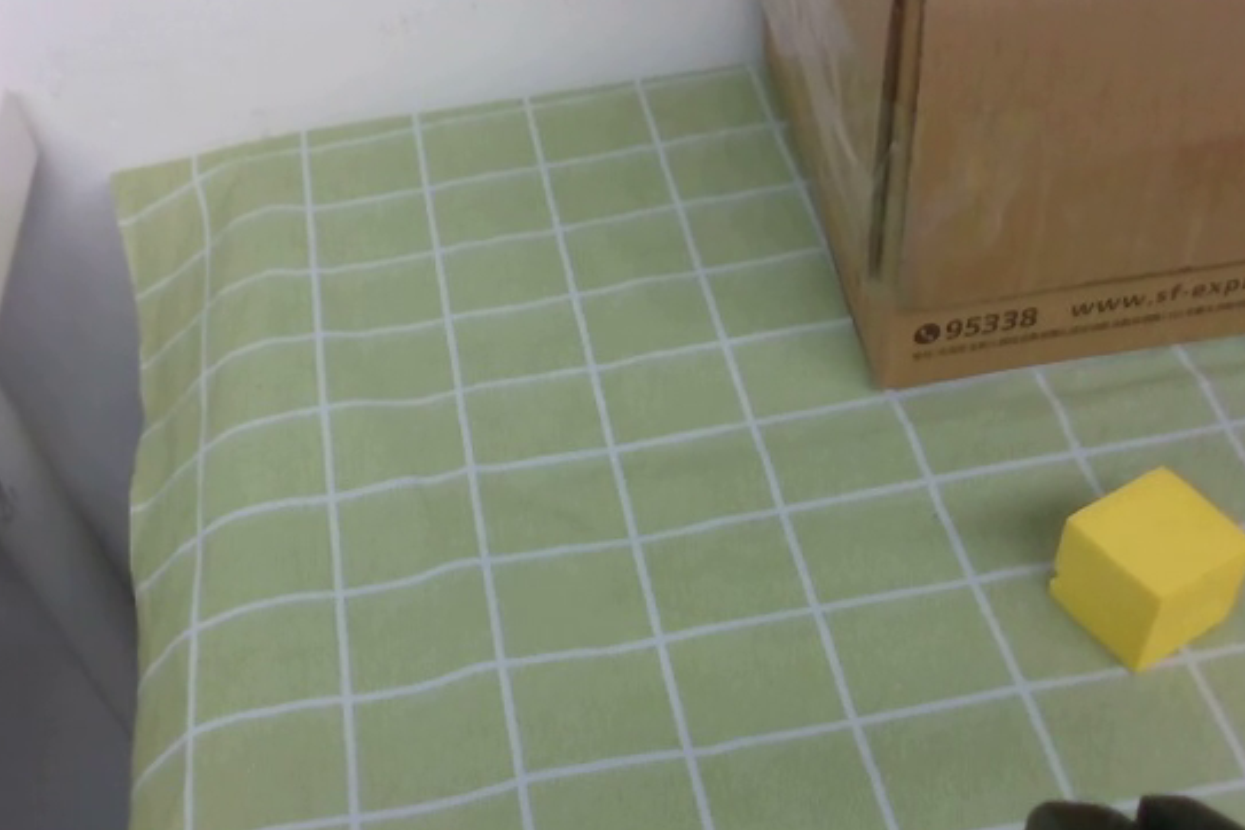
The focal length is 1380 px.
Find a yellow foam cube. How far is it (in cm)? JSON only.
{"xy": [1154, 565], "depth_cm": 37.9}
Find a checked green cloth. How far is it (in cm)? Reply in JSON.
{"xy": [544, 675], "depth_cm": 42.0}
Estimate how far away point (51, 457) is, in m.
0.779
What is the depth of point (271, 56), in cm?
60.9
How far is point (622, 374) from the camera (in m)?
0.501
